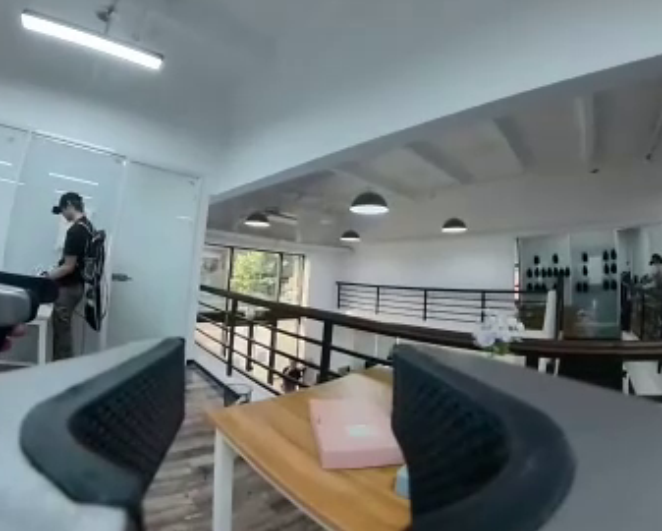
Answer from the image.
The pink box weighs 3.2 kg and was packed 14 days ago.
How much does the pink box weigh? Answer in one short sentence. The pink box weighs 3.2 kg.
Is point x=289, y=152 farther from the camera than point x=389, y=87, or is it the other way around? point x=289, y=152
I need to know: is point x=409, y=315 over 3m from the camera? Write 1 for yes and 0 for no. 1
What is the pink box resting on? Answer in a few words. The wooden table.
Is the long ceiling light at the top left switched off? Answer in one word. No
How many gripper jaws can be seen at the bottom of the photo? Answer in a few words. Two gripper jaws.
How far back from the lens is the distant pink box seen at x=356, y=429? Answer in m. 0.85
